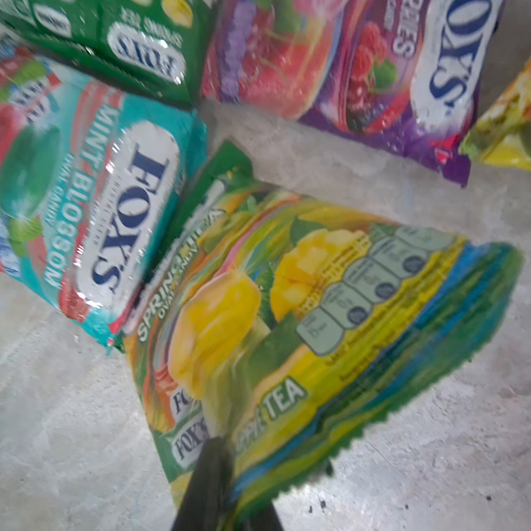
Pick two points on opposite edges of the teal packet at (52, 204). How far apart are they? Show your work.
Actual size ≈ 11.9 cm
Edges: (20, 281), (104, 84)
Size in pixels = √((104 - 20)² + (281 - 84)²) = 214 px
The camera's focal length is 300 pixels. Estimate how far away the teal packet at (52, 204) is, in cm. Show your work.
Depth = focal length × actual size / size in pixels = 300 × 11.9 / 214 = 16.7 cm
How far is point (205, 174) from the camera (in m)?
0.180
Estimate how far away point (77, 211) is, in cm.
16.2
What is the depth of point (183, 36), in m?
0.168
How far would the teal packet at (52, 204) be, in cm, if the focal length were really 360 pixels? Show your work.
Depth = focal length × actual size / size in pixels = 360 × 11.9 / 214 = 20.0 cm
